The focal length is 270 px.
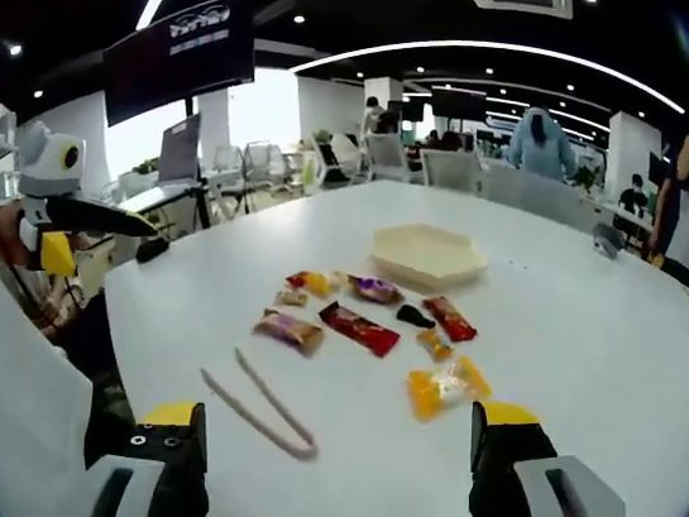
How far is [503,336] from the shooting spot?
281 millimetres

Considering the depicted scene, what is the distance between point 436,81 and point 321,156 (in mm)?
4820

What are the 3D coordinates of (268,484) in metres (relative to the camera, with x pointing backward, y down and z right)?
(-0.139, 0.166, -0.056)

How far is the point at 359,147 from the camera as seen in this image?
340.4 cm

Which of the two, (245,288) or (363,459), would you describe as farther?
(245,288)

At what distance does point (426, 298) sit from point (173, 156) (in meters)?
0.948

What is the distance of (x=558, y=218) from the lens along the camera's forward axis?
87.2 cm

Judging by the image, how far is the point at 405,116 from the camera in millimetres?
3508

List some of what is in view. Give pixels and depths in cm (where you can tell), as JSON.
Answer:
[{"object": "red bar", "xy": [359, 328], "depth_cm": 28.9}, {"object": "dark screen", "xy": [177, 56]}, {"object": "yellow bag", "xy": [444, 384], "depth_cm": 20.9}, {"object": "brown pack", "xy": [287, 331], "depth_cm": 27.9}, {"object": "white table", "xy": [589, 333]}, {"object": "cream hexagonal container", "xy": [429, 254], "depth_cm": 47.8}]

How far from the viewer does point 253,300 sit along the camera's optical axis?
0.360 metres

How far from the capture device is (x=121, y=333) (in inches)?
10.96

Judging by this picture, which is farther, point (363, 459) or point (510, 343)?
point (510, 343)

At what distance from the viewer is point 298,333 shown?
0.279 meters

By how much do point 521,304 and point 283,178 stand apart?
4.426 metres

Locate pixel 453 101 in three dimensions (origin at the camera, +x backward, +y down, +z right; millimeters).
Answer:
(-2333, -1697, 1152)

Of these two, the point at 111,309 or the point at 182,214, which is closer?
the point at 111,309

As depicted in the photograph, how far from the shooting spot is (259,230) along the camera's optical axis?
0.624m

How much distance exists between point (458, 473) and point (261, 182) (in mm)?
3089
